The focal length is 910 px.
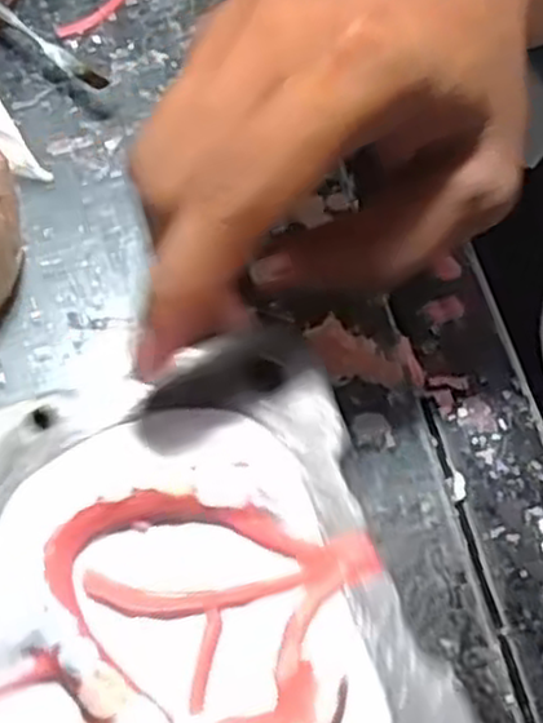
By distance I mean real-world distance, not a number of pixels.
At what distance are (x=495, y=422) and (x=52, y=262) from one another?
0.494 feet

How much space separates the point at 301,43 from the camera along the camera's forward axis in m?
0.21

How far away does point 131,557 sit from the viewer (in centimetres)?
22.5

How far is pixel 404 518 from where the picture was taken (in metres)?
0.28

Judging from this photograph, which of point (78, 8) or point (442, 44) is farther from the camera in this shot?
point (78, 8)

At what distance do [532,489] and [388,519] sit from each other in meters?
0.04

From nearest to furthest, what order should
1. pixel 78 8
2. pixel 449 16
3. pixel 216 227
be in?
1. pixel 216 227
2. pixel 449 16
3. pixel 78 8

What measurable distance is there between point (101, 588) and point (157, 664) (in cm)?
2.0

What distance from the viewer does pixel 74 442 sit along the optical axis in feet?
0.77

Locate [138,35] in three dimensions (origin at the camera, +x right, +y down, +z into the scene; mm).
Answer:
(-53, -131, 347)

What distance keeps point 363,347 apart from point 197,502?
0.09 metres

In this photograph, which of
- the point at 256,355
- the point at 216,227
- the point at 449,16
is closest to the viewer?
the point at 216,227

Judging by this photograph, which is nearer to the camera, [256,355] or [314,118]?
[314,118]

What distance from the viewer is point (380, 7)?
0.698ft

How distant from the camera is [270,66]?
0.21m

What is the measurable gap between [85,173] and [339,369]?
11.4cm

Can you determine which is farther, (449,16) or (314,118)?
(449,16)

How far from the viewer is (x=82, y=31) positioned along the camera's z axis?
1.126ft

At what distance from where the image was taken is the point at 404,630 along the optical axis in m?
0.23

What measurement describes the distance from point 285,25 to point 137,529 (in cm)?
12.8

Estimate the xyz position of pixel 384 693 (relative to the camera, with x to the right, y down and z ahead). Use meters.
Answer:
(0.023, 0.070, 0.217)

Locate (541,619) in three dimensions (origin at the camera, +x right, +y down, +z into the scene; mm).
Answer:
(72, 67, 272)

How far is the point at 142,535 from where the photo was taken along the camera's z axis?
0.23 metres
